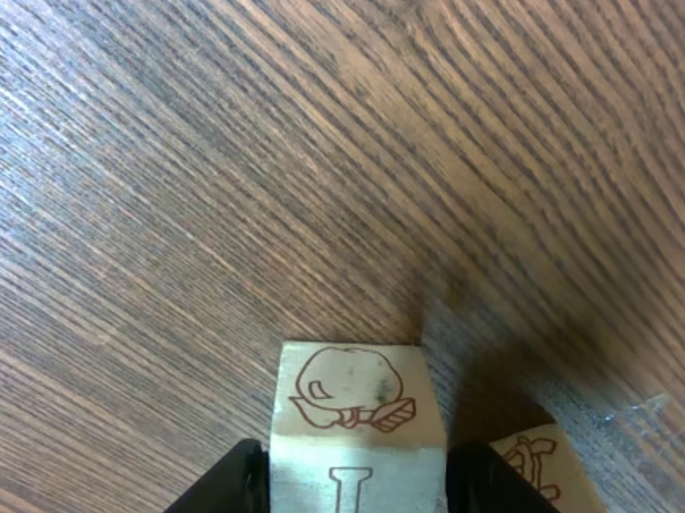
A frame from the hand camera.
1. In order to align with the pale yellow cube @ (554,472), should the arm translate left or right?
right
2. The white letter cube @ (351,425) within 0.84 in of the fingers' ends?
yes
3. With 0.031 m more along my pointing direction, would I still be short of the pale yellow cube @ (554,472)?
no
